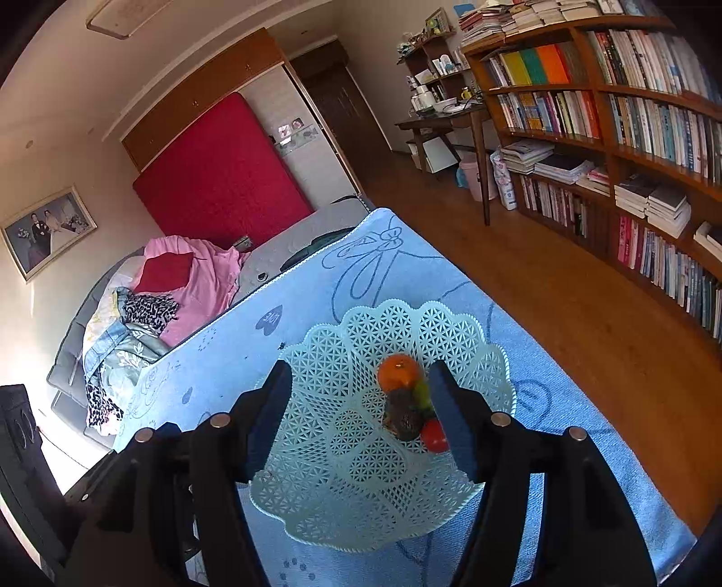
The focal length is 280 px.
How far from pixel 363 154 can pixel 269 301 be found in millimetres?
5218

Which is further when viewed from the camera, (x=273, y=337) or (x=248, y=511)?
(x=273, y=337)

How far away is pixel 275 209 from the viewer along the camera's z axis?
2921 millimetres

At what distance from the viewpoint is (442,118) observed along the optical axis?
54.09 inches

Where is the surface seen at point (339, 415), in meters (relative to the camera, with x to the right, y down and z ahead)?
(-0.018, 0.114, 0.249)

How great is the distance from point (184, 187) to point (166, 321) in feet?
7.539

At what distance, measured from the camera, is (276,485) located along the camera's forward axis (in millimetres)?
172

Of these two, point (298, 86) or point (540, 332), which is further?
point (298, 86)

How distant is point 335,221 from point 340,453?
1.755 metres

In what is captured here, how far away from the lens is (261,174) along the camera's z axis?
8.916 feet

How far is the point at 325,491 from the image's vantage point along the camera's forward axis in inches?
7.01

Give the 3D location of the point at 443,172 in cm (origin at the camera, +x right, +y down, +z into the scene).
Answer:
(90.8, -130.9, 264.5)

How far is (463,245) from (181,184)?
3.106 metres

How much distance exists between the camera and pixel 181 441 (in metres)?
0.068

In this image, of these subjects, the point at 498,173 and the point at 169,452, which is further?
the point at 498,173

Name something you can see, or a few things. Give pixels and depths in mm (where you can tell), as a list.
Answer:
- dark rough fruit [404,418]: 185 mm
- tall bookcase [632,158]
- small red fruit [433,436]: 174 mm
- pale green lattice basket [343,474]: 197 mm
- small green fruit [422,392]

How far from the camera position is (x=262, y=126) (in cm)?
271.4

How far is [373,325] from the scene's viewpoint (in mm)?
275
